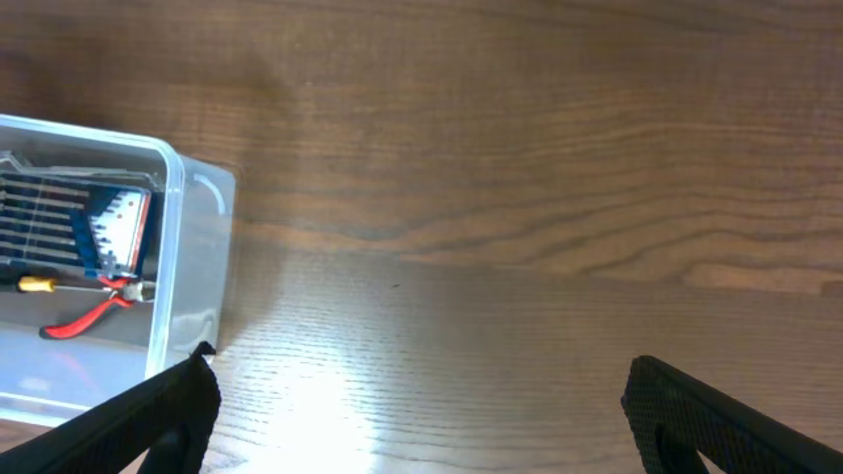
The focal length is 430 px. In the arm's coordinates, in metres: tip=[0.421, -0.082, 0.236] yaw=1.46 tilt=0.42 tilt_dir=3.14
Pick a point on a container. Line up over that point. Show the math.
Container: pixel (62, 375)
Going straight down, the gripper lands at: (434, 275)
Gap right in the picture ~ -0.321 m
Gap up in the picture ~ -0.092 m
Picture right, in the arm's axes = (cos(yaw), sin(yaw)) = (cos(1.46), sin(1.46)) = (0.111, 0.994)
Picture up, in the arm's axes = (-sin(yaw), cos(yaw)) = (-0.994, 0.111)
Move = gap right * picture right + gap up * picture up = -0.321 * (0.111, 0.994) + (-0.092) * (-0.994, 0.111) = (0.056, -0.329) m
Goal = tip + move = (0.421, -0.082) + (0.056, -0.329) = (0.477, -0.411) m
Distance to move = sqrt(0.056**2 + (-0.329)**2) = 0.334 m
Already lined up (within 0.02 m)? 0.334 >= 0.02, so no
